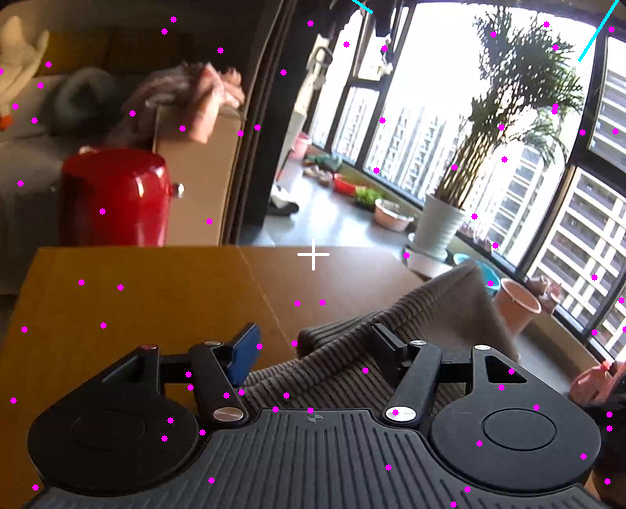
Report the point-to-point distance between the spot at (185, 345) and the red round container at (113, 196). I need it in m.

0.35

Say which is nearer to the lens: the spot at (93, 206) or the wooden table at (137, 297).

wooden table at (137, 297)

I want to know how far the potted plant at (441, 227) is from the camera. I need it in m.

1.79

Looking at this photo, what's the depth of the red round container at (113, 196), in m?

0.41

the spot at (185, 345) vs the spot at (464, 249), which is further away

spot at (464, 249)

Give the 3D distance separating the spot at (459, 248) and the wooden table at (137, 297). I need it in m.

2.08

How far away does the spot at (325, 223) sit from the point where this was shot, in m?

1.98

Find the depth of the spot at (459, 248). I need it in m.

1.93

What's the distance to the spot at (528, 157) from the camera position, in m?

1.49

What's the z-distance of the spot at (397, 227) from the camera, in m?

2.20

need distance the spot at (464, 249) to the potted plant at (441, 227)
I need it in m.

0.30

